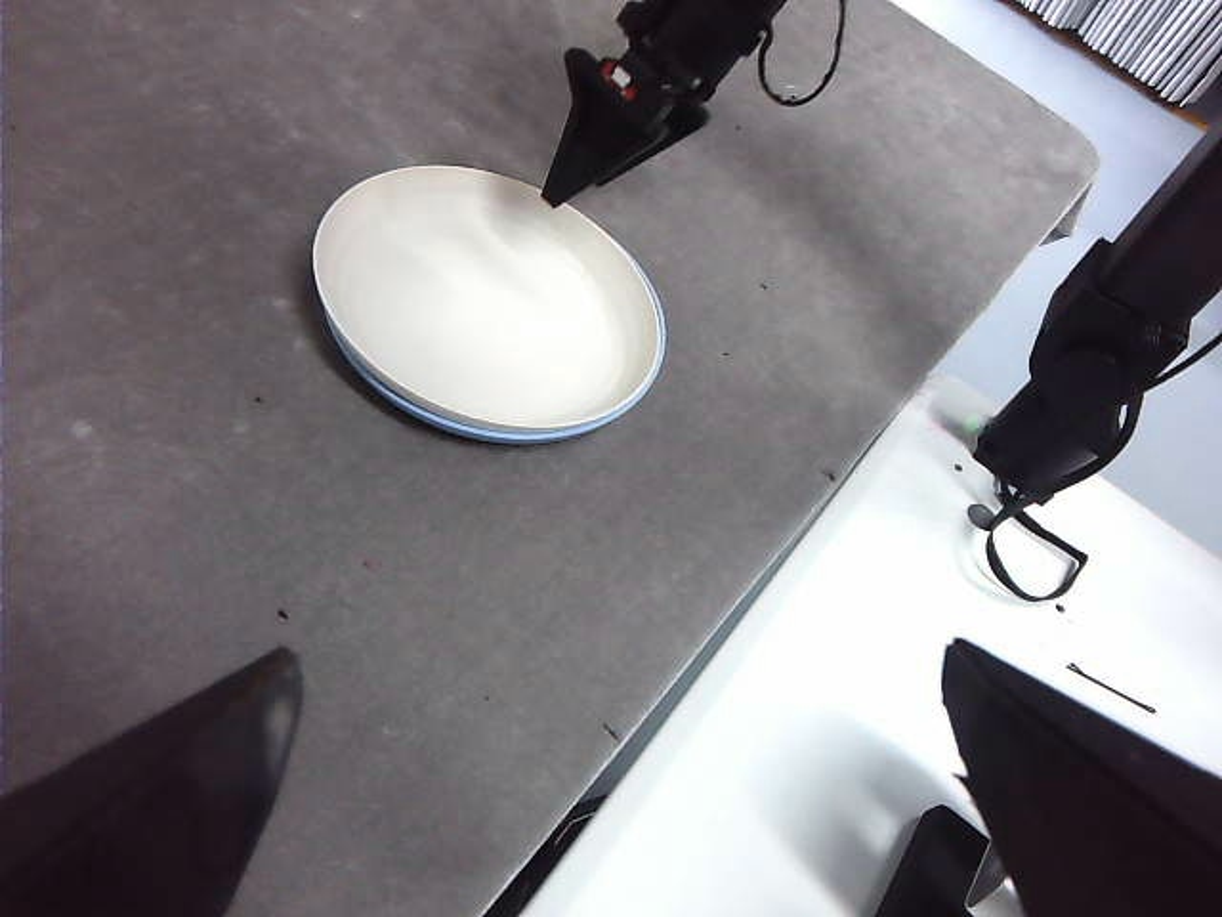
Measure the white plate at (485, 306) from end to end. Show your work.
Real size ~ 20.7 cm
Edge pixels: (324, 222), (645, 391)
Apparent size = sqrt((645 - 324)**2 + (391 - 222)**2) = 363 px
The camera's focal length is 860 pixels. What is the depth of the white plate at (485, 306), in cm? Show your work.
Depth = focal length * real size / apparent size = 860 * 20.7 / 363 = 49.0 cm
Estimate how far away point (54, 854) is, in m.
0.076
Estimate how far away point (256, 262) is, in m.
0.506
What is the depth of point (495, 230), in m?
0.565
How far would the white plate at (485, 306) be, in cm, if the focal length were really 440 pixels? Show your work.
Depth = focal length * real size / apparent size = 440 * 20.7 / 363 = 25.1 cm
